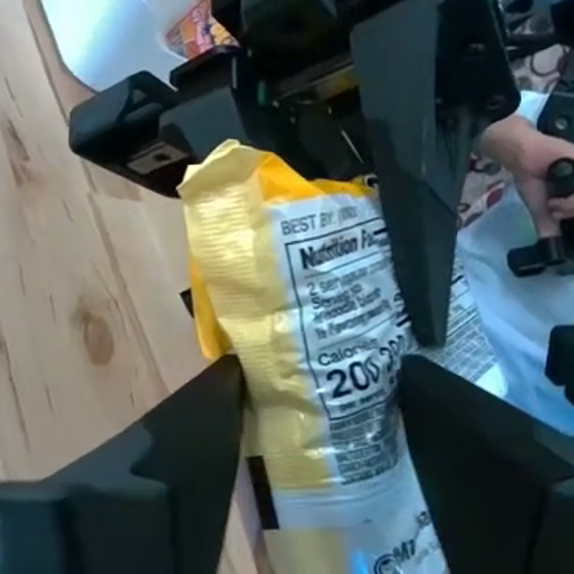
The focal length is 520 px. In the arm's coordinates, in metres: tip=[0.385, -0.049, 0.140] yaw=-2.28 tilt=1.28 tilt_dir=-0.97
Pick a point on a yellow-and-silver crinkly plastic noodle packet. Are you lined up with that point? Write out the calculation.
Yellow-and-silver crinkly plastic noodle packet: pixel (298, 304)
Going straight down, the gripper lands at: (329, 380)
Gap right in the image ≈ -0.020 m
Gap up in the image ≈ 0.000 m
Image right, in the arm's axes = (cos(yaw), sin(yaw)) = (cos(-2.28), sin(-2.28)) = (-0.651, -0.759)
Image up, in the arm's axes = (-sin(yaw), cos(yaw)) = (0.759, -0.651)
Move = gap right × image right + gap up × image up = -0.020 × (-0.651, -0.759) + 0.000 × (0.759, -0.651) = (0.013, 0.015) m
New position = tip + move = (0.385, -0.049) + (0.013, 0.015) = (0.398, -0.034) m
Distance to move = √(0.013² + 0.015²) = 0.01985 m
Lined up (within 0.02 m)? 0.01985 < 0.02, so yes
